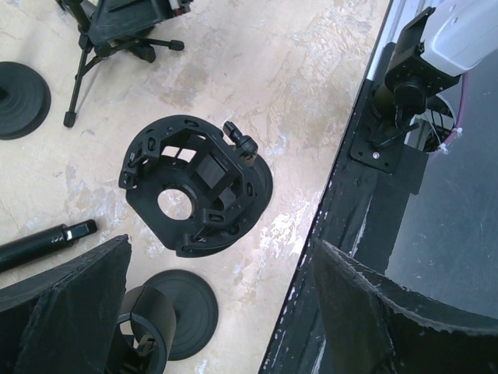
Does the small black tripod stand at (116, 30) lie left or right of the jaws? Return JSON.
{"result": "left"}
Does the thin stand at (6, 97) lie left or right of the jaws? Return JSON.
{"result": "left"}
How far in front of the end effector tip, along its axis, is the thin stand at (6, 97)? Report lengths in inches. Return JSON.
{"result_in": 12.1}
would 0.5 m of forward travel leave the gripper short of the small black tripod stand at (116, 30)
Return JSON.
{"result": false}
